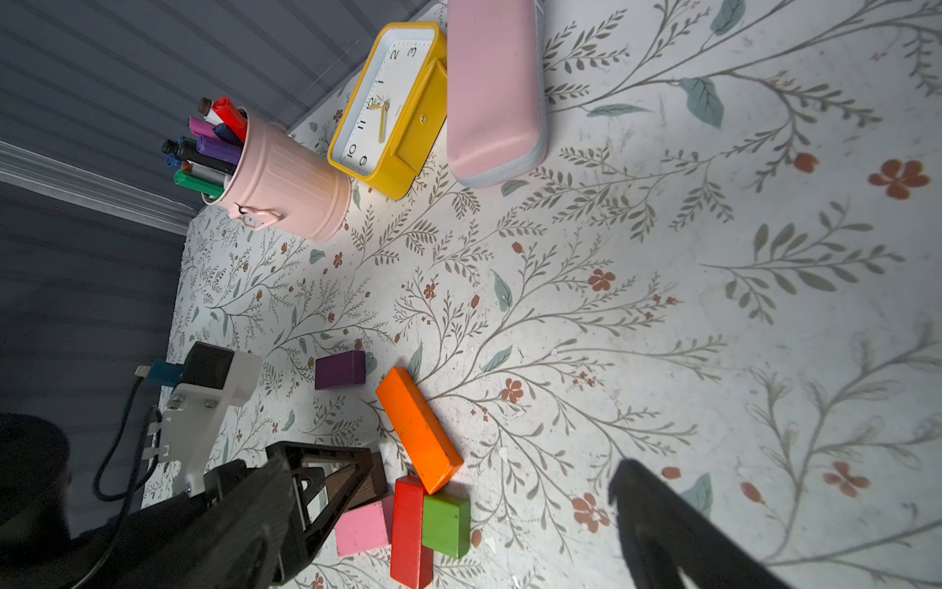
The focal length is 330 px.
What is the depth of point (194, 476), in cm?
20.3
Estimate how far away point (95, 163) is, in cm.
60.3
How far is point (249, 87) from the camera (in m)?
0.49
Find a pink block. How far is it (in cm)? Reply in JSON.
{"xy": [364, 526], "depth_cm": 25.9}
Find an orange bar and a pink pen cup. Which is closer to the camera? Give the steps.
Orange bar: at (436, 461), depth ≈ 23.5 cm
Pink pen cup: at (286, 189), depth ≈ 32.8 cm
Compare the depths: 23.5 < 32.8
Answer: orange bar
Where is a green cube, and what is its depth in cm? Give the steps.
Pixel: (446, 510)
Endpoints: (422, 524), (469, 526)
Size in pixels = √((469 - 422)² + (526 - 524)²) = 47 px
Physical size ≈ 3.3 cm
Distance = focal length × physical size / size in pixels = 330 × 3.3 / 47 = 23.2 cm
